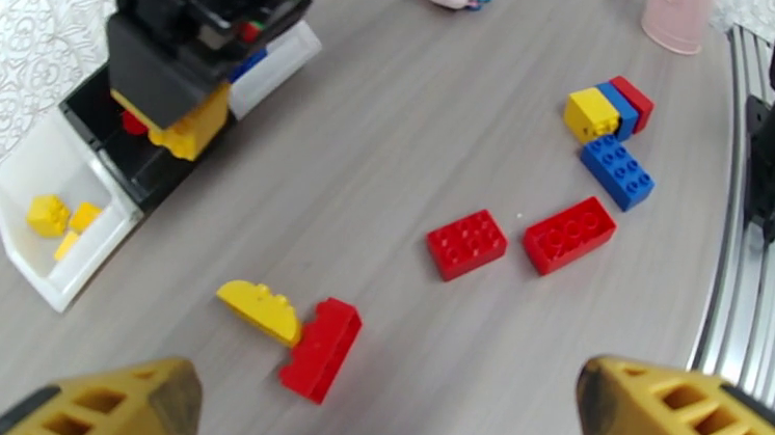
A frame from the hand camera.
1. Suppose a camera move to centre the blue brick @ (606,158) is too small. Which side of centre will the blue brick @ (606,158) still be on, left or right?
right
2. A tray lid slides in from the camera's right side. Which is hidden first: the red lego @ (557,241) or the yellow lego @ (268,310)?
the red lego
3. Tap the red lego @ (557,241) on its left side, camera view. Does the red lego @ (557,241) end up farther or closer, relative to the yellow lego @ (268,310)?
farther
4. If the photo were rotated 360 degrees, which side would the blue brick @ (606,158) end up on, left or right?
right
